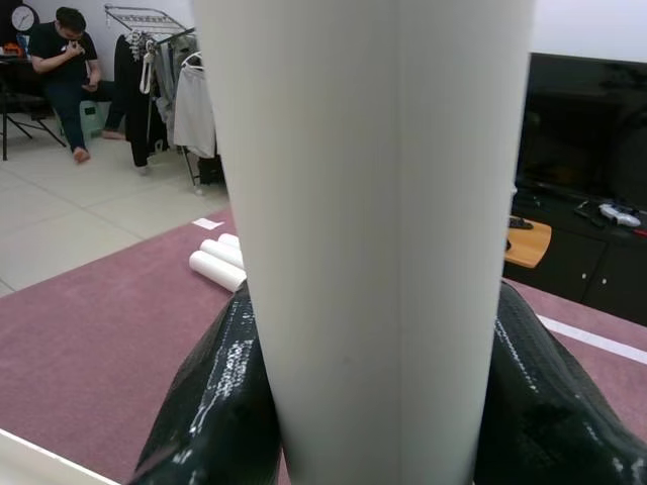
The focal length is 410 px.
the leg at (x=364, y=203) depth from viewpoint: 2 in
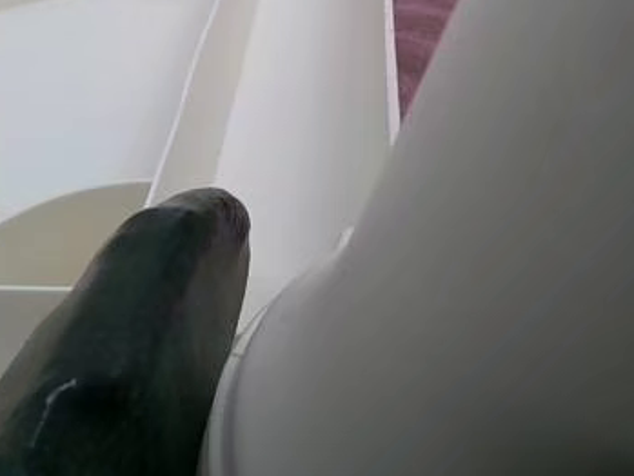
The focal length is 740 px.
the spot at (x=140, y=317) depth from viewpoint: 3 in
